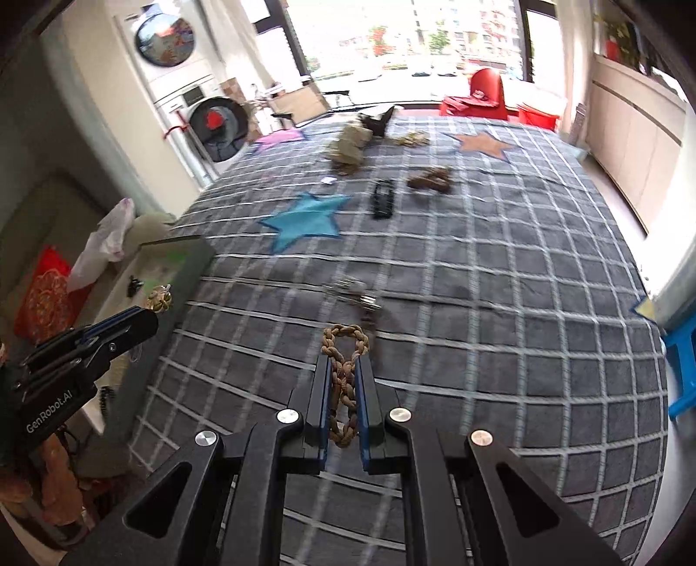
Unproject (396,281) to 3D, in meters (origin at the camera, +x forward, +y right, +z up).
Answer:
(0.241, 0.051, 0.014)

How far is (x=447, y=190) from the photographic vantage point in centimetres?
30.2

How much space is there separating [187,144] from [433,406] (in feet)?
5.91

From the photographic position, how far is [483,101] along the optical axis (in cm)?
114.1

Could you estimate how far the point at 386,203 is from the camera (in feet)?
1.01

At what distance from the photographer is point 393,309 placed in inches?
8.90

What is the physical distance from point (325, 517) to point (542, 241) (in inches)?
12.74

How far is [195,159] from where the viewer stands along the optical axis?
1.36 meters

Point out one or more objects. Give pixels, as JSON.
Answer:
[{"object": "brown braided bracelet", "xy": [344, 362]}]

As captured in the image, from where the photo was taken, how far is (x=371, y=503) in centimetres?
14.1

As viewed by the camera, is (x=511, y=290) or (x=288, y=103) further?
(x=288, y=103)

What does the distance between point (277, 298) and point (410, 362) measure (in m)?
0.14

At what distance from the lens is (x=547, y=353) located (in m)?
0.16

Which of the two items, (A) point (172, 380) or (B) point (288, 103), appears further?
(B) point (288, 103)

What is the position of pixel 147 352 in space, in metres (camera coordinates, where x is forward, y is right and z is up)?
(0.241, -0.219, -0.062)

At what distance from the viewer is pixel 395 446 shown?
6.7cm

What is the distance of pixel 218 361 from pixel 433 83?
2.27 m

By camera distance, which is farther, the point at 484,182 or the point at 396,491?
the point at 484,182
